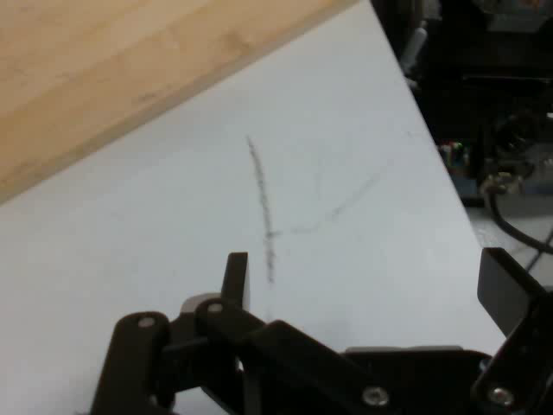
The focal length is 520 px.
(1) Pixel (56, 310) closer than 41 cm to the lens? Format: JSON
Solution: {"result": true}
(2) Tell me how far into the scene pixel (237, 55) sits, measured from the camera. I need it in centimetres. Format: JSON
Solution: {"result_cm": 36.4}
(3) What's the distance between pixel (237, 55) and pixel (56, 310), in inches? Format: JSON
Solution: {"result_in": 8.0}
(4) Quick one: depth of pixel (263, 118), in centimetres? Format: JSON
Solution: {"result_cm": 35.7}
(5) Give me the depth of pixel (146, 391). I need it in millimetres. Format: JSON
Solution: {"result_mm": 102}
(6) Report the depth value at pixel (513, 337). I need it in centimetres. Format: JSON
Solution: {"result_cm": 11.5}
